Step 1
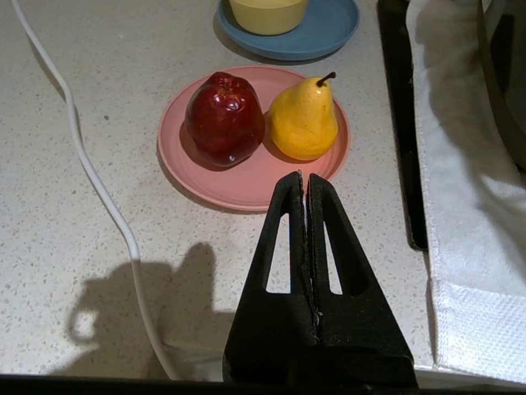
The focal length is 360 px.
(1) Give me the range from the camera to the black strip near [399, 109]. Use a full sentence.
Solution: From the viewpoint of this photo, the black strip near [399, 109] is 43.7 centimetres away.
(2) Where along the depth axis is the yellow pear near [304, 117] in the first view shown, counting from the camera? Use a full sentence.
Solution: The estimated depth of the yellow pear near [304, 117] in the first view shown from the camera is 33.2 centimetres.
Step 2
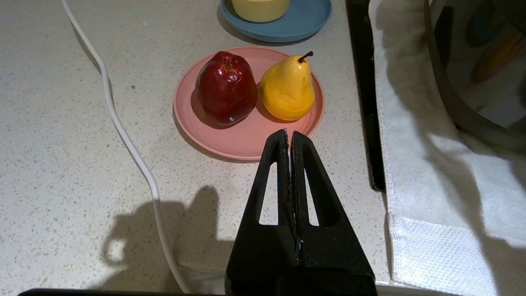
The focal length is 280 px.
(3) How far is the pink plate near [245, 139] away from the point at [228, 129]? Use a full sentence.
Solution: Taking depth into account, the pink plate near [245, 139] and the point at [228, 129] are 2.6 centimetres apart.
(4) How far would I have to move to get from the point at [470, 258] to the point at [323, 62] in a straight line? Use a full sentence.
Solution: In the real scene, the point at [470, 258] and the point at [323, 62] are separated by 32.9 centimetres, point to point.
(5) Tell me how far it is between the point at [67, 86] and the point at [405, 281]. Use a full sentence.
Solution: The direct distance between the point at [67, 86] and the point at [405, 281] works out to 49.7 centimetres.
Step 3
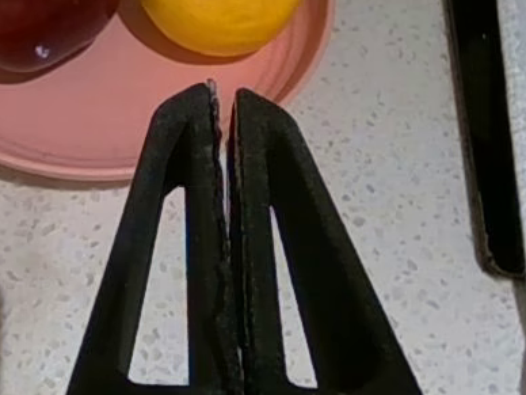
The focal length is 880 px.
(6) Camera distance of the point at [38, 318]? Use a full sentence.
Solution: From the look of it, the point at [38, 318] is 31.5 centimetres from the camera.
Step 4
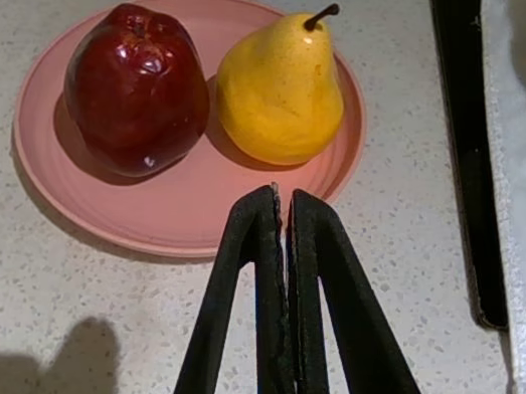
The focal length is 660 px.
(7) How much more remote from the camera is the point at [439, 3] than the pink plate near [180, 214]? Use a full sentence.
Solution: The extra depth of the point at [439, 3] over the pink plate near [180, 214] is 14.1 centimetres.
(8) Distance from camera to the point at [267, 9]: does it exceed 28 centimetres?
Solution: yes
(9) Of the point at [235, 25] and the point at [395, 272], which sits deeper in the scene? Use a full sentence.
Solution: Seen from the camera, of the point at [235, 25] and the point at [395, 272] the further one is the point at [235, 25].
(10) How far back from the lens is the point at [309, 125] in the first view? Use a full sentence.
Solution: The camera depth at the point at [309, 125] in the first view is 33.6 centimetres.
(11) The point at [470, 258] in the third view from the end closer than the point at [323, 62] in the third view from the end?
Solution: yes
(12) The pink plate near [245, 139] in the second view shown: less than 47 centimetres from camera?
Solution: yes
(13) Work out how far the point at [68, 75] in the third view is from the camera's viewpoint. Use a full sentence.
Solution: The z-distance from the camera to the point at [68, 75] in the third view is 36.3 centimetres.
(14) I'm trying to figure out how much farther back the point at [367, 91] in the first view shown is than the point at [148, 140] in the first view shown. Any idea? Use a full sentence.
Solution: How much farther the point at [367, 91] in the first view shown is than the point at [148, 140] in the first view shown from the camera: 6.0 centimetres.
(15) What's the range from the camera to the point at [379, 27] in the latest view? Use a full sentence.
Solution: Relative to the camera, the point at [379, 27] in the latest view sits at a depth of 47.9 centimetres.
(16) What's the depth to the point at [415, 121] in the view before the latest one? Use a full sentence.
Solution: The depth of the point at [415, 121] in the view before the latest one is 39.0 centimetres.
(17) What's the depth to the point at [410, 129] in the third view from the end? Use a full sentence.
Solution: The image puts the point at [410, 129] in the third view from the end at a depth of 38.3 centimetres.
